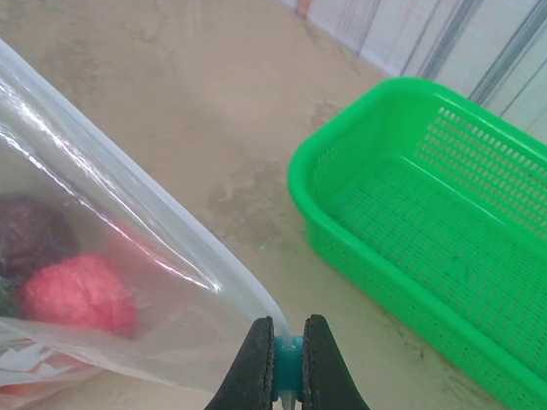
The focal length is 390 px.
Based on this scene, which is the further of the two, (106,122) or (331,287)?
(106,122)

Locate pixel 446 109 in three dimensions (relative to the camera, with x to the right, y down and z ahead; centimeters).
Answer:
(20.0, -11.0, 44.4)

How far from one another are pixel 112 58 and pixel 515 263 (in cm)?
56.9

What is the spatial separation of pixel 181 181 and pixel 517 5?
1.510ft

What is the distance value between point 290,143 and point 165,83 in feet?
0.616

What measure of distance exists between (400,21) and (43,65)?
0.508 metres

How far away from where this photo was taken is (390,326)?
367 millimetres

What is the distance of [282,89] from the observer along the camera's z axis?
0.553 m

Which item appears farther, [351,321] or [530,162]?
[530,162]

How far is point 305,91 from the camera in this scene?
558 millimetres

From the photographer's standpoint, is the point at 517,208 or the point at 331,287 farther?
the point at 517,208

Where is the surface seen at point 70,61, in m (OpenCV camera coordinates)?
(-0.268, -0.189, 0.515)

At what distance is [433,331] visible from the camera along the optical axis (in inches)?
12.80

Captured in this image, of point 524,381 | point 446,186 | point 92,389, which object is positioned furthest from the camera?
point 446,186

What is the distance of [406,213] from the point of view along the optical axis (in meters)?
0.448

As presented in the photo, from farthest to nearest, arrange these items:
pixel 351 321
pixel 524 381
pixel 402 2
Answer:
1. pixel 402 2
2. pixel 351 321
3. pixel 524 381

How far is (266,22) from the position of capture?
0.651m

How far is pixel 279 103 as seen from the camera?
53.2 cm

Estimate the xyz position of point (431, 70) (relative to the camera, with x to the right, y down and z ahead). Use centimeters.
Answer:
(24.2, -20.6, 59.0)

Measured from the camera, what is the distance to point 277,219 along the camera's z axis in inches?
16.52

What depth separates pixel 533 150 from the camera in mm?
409

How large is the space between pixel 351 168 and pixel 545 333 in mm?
261

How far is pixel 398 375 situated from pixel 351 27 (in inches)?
21.61
